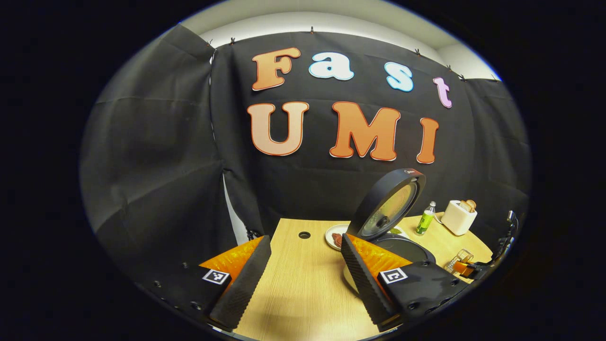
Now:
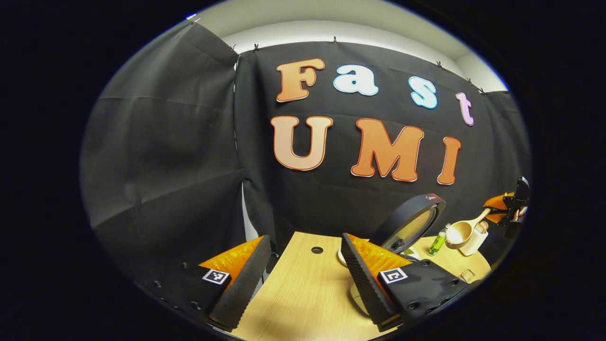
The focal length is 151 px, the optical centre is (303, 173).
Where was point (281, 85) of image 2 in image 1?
[257, 74]
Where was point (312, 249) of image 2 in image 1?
[299, 234]
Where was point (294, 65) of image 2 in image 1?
[270, 54]
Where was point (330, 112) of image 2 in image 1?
[306, 97]
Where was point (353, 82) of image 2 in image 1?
[328, 68]
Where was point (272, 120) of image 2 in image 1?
[249, 109]
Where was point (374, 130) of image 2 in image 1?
[350, 113]
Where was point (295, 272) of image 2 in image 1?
[285, 257]
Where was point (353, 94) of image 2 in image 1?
[328, 79]
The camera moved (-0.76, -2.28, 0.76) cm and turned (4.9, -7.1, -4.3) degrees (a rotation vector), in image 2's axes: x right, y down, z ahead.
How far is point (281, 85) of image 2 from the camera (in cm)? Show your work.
Same point in image 1: (257, 74)
Lens distortion: too large to triangulate
Depth ≈ 70.2 cm
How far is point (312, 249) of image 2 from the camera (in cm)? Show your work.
Same point in image 1: (299, 234)
Lens distortion: too large to triangulate
Depth ≈ 65.3 cm
